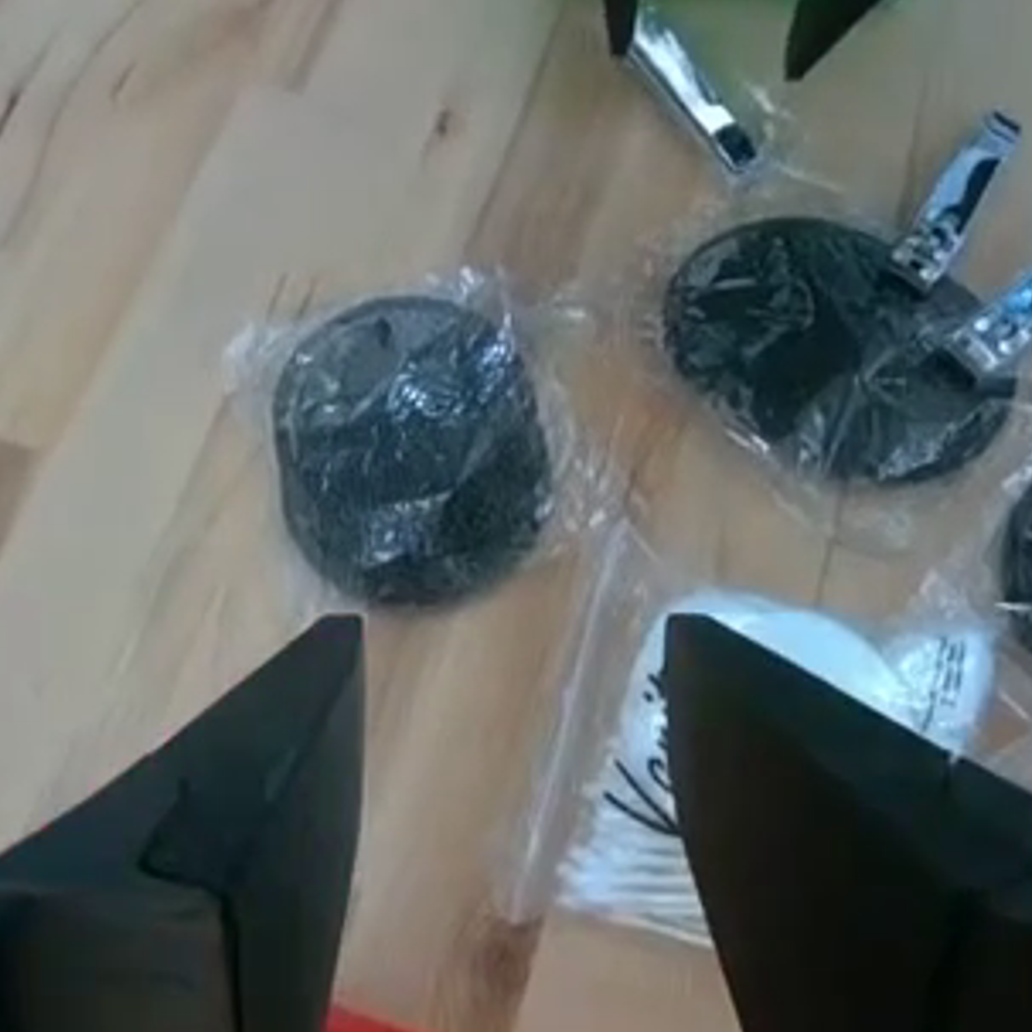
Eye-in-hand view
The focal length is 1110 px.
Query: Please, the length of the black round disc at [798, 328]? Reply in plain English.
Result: The length of the black round disc at [798, 328] is about 3.8 inches.
